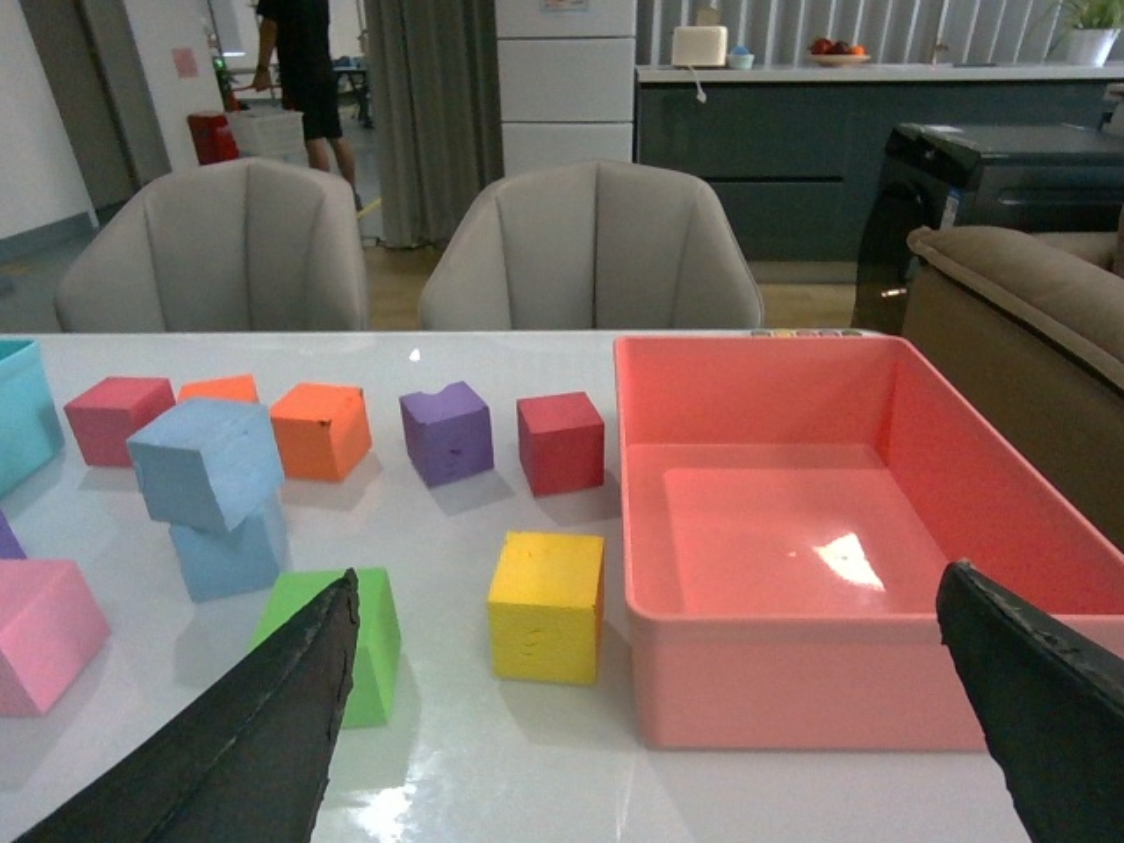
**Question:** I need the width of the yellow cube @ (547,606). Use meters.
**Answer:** 0.062 m.

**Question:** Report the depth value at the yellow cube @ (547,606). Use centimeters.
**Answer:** 37.5 cm.

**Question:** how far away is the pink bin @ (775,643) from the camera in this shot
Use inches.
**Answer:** 12.3 in.

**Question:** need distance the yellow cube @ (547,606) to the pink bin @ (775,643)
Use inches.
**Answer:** 4.8 in.

